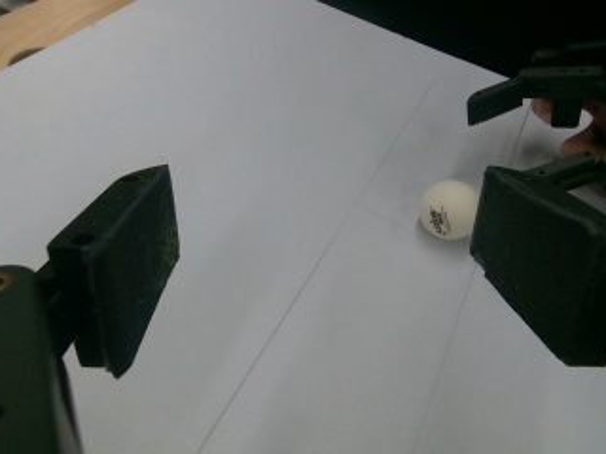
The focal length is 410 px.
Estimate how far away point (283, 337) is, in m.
0.23
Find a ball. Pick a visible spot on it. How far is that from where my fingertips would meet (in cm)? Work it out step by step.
Where the fingertips would meet: at (316, 209), depth ≈ 10.8 cm
Ball: at (447, 210), depth ≈ 26.3 cm
Ahead = object depth - fingertip depth = 26.3 - 10.8 = 15.5 cm
Right of the fingertips ≈ 9.1 cm
Down from the fingertips ≈ -0.6 cm
Total distance = √(ahead² + right² + down²) = √(15.5² + 9.1² + (-0.6)²) = 18.0 cm
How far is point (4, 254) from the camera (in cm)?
23.7
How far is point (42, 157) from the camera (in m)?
0.28
